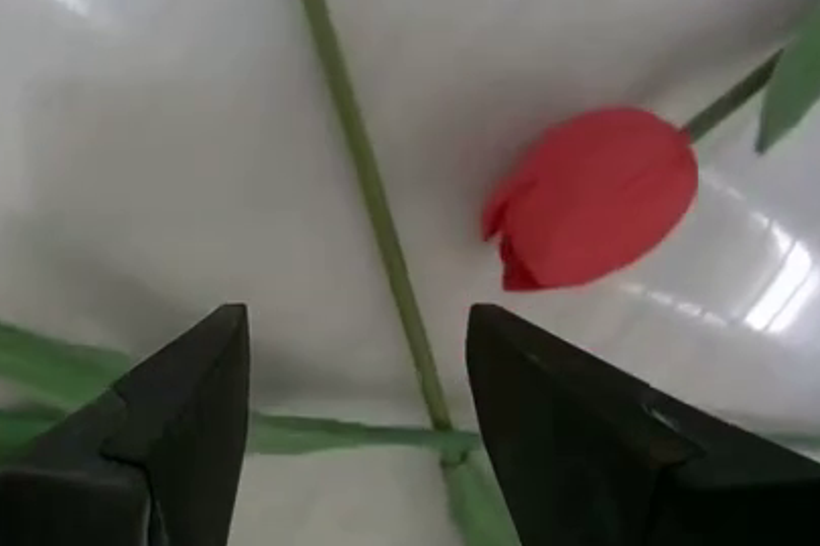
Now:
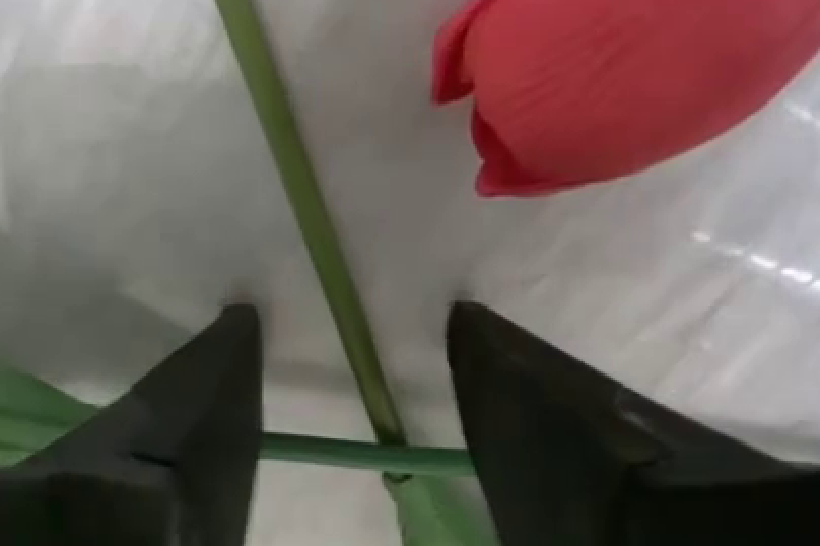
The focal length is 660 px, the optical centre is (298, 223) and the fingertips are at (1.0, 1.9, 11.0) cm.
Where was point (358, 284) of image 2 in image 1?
[422, 326]
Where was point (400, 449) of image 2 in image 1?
[451, 433]
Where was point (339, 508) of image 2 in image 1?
[403, 481]
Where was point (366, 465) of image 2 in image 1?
[427, 448]
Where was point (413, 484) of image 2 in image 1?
[466, 464]
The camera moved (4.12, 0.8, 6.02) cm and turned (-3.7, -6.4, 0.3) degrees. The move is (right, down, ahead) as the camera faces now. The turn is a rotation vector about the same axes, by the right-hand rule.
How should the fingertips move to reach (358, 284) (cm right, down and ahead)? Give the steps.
Match in image 1: (422, 326)
Lens distortion: small
With the camera's turn undone = (422, 326) rotated by (3.7, 6.4, -0.3) degrees = (499, 284)
Parallax in x = 499 - 358 = 141 px
Pixels from centre = 499 - 298 = 201 px
Depth = (focal length · move right - pixels from centre · move ahead) / parallax = (660 · 4.12 - 201 · 6.02) / 141 = (2719.2 - 1210.02) / 141 = 1509.18 / 141 = 10.7 cm
Right of the camera = (x - centre x) · depth / focal length = (358 - 298) · 10.7 / 660 = 1.0 cm
Down from the camera = (y - centre y) · depth / focal length = (284 - 223) · 10.7 / 660 = 1.0 cm
Offset = (right, down, depth) - fingertips = (1.0, 1.0, 10.7) - (1.0, 1.9, 11.0) = (0.0, -0.9, -0.3) cm
Between the fingers? yes
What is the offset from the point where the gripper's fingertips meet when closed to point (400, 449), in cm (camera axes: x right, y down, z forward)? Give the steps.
Match in image 1: (451, 433)
Lens distortion: small
With the camera's turn undone = (451, 433) rotated by (3.7, 6.4, -0.3) degrees = (528, 392)
Parallax in x = 528 - 400 = 128 px
Pixels from centre = 528 - 298 = 230 px
Depth = (focal length · move right - pixels from centre · move ahead) / parallax = (660 · 4.12 - 230 · 6.02) / 128 = (2719.2 - 1384.6) / 128 = 1334.6 / 128 = 10.4 cm
Right of the camera = (x - centre x) · depth / focal length = (400 - 298) · 10.4 / 660 = 1.6 cm
Down from the camera = (y - centre y) · depth / focal length = (449 - 223) · 10.4 / 660 = 3.6 cm
Offset = (right, down, depth) - fingertips = (1.6, 3.6, 10.4) - (1.0, 1.9, 11.0) = (0.6, 1.7, -0.6) cm
Between the fingers? maybe
